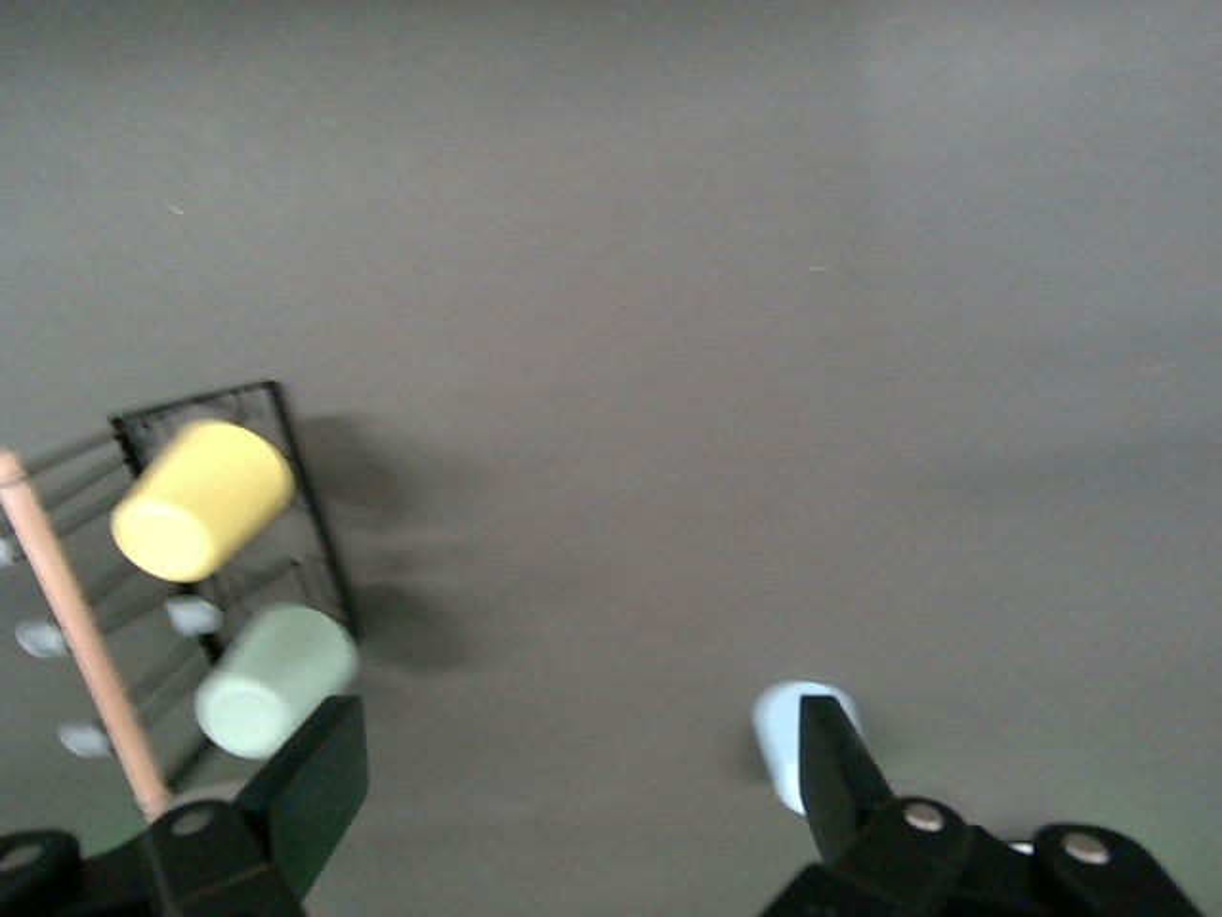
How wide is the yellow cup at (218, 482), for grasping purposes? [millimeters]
about 66 mm
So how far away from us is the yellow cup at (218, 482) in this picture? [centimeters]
about 39.9 cm
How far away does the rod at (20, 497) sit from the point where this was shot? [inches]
about 15.8 in
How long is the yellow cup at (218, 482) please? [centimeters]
about 9.6 cm
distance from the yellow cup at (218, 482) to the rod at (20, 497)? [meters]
about 0.111 m
